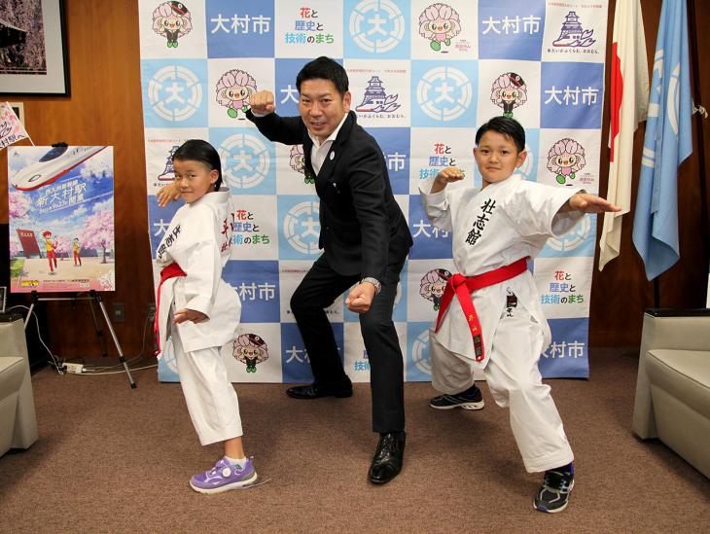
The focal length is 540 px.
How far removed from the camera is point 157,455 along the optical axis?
83.4 inches

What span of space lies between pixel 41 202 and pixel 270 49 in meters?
1.42

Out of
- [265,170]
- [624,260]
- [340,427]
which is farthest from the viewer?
[624,260]

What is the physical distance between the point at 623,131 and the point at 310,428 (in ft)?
7.25

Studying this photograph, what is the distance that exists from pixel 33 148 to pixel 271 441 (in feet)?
6.43

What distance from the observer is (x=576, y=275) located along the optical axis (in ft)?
9.41

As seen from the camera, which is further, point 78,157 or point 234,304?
point 78,157

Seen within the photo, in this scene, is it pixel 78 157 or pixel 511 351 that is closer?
pixel 511 351

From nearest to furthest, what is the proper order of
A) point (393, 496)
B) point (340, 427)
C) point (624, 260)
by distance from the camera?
1. point (393, 496)
2. point (340, 427)
3. point (624, 260)

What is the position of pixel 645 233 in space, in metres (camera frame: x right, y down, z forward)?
(1.56, -0.18, 2.91)

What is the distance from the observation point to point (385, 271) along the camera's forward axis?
2121 millimetres

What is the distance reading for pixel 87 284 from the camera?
2859 millimetres

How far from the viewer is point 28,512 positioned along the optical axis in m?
1.74

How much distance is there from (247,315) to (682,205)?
2.73 meters

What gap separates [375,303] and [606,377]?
1.63 meters

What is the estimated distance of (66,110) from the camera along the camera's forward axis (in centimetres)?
316

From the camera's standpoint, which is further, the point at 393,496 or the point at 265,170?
the point at 265,170

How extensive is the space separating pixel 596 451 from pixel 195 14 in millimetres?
2674

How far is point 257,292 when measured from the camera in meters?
2.86

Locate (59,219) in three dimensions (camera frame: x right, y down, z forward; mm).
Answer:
(-1532, -247, 2809)

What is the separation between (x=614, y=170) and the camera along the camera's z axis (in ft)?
9.43

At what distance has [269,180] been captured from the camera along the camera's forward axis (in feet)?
9.13

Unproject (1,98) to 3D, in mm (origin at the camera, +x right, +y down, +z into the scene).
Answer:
(-2070, -985, 3168)
